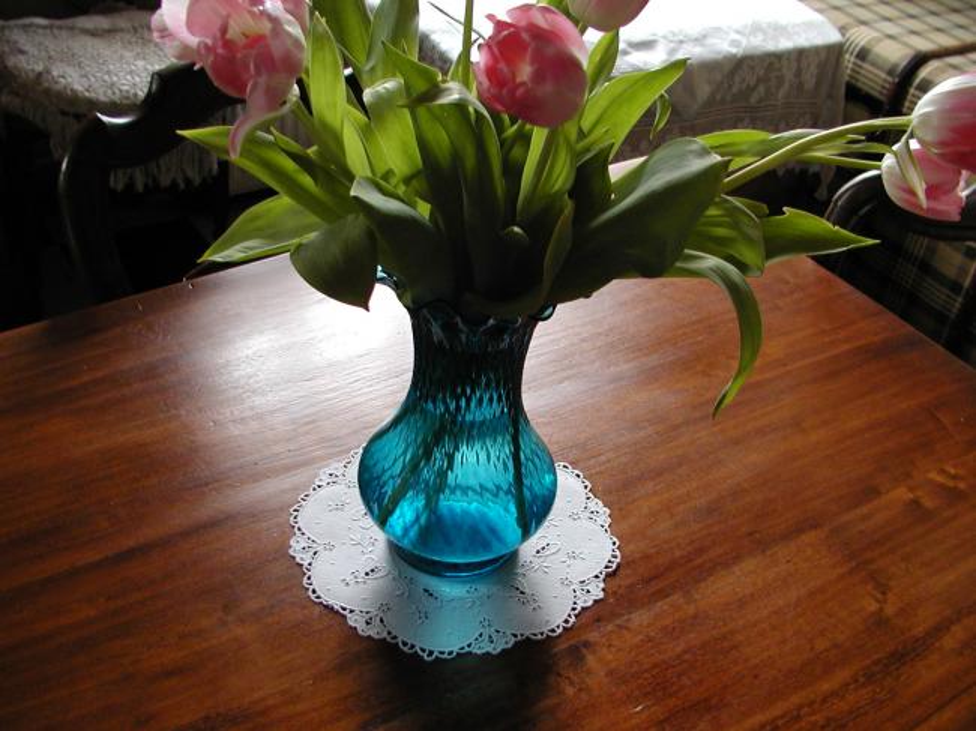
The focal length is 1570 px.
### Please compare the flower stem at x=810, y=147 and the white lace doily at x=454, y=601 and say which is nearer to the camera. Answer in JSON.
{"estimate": "flower stem"}

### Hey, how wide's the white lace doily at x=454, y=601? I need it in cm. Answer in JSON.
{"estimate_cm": 24.8}

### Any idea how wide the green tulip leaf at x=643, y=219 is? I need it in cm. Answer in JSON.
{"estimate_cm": 6.5}

